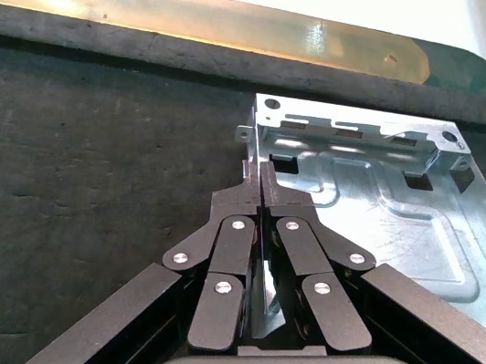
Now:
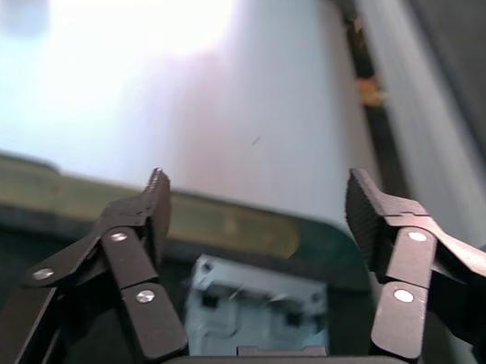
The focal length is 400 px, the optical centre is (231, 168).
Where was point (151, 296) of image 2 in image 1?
on the gripper
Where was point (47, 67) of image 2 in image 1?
out of view
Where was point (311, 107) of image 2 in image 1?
out of view
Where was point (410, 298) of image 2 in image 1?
on the gripper
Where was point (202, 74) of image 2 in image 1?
out of view
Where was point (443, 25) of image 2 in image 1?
out of view
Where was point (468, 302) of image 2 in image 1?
on the gripper
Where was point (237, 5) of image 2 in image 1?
out of view
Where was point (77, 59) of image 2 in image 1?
out of view
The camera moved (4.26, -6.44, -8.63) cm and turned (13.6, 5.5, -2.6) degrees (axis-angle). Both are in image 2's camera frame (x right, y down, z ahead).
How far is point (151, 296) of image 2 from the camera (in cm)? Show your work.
Match in image 1: it moves with the camera, so can't triangulate
Estimated depth ≈ 8.5 cm
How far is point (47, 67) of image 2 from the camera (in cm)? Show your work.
Match in image 1: out of view, so can't triangulate
Estimated depth ≈ 45.3 cm
